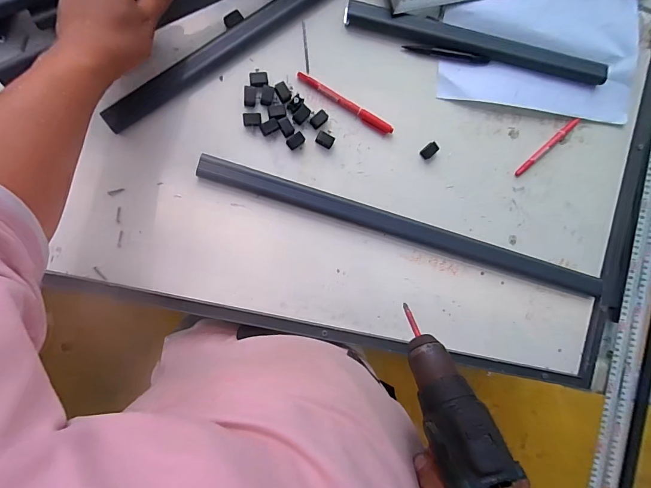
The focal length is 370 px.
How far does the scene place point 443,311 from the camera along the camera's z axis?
1.704ft

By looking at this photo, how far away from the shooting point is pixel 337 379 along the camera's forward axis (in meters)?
0.349

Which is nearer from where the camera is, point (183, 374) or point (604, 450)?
point (183, 374)

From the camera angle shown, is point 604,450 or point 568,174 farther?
point 604,450

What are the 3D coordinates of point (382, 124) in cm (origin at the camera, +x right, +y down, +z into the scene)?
(7.4, -15.7, 49.0)

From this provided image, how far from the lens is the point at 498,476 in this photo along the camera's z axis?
275 millimetres

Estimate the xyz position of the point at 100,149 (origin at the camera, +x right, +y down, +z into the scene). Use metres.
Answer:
(-0.262, -0.110, 0.436)

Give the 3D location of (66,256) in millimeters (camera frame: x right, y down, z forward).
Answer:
(-306, 15, 441)

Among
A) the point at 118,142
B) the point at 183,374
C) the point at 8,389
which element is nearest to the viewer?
the point at 8,389

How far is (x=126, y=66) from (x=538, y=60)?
0.530 meters

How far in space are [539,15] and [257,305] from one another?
55.2 centimetres

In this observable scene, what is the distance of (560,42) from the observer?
0.528 metres

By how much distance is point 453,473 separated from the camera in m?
0.286

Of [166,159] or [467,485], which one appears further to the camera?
[166,159]

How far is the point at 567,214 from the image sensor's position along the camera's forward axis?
0.539 meters

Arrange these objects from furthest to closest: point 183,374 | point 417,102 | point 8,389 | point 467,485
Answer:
point 417,102, point 183,374, point 467,485, point 8,389

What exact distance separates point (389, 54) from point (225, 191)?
0.911 ft

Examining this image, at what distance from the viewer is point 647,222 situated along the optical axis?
0.605 metres

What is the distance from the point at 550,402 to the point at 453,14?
1.579 m

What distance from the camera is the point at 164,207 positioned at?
0.460 meters

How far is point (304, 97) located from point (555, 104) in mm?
353

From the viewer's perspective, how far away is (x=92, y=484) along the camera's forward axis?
0.603 feet

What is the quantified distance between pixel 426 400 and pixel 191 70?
444mm
